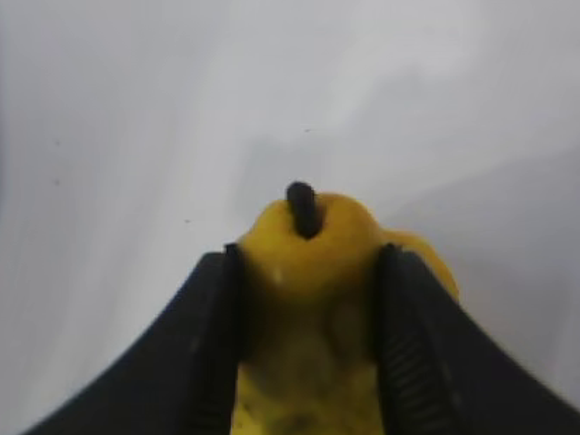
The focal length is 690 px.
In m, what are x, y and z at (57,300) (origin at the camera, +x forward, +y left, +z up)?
(0.233, 0.076, -0.027)

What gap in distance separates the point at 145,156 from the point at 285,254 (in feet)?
0.474

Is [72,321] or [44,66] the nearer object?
[72,321]

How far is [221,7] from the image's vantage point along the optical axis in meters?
0.266

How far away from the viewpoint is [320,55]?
0.241 meters

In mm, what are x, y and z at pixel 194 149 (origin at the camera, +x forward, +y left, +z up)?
(239, 33, 23)

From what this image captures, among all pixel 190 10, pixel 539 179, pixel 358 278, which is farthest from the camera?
pixel 190 10

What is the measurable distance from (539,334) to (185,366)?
12.6 centimetres

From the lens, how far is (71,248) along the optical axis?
0.239 metres

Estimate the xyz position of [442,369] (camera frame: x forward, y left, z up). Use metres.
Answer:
(0.082, -0.018, -0.018)

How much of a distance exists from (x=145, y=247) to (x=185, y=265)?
1.7 cm

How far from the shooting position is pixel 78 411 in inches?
2.99

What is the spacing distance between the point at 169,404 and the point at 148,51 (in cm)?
21.4

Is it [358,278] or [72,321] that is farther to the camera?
[72,321]

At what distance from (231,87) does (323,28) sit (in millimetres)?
40

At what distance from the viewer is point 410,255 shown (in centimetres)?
11.4

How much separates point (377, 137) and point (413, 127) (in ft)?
0.038

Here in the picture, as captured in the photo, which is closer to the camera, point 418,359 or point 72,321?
point 418,359

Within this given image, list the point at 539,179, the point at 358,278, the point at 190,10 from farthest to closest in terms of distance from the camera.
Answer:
1. the point at 190,10
2. the point at 539,179
3. the point at 358,278

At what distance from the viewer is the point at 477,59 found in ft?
0.721

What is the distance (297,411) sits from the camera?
0.407 ft

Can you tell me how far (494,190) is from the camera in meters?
0.201

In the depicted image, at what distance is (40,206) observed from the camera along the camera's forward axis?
0.817 feet
